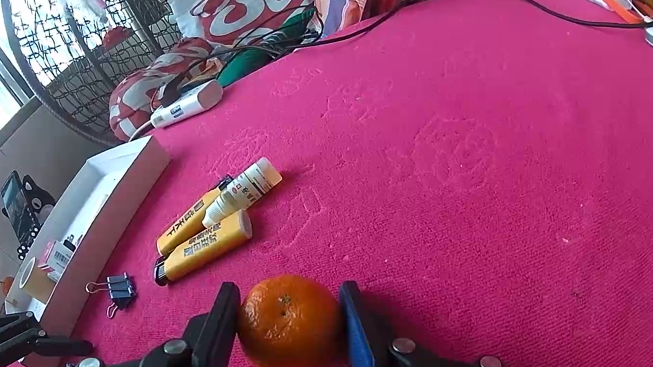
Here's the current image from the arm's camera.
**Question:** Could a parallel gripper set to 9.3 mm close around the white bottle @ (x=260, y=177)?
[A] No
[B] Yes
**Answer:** [A] No

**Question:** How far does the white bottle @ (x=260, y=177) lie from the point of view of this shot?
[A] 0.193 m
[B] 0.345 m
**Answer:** [A] 0.193 m

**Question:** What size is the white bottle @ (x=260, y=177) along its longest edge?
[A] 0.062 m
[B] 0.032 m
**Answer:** [A] 0.062 m

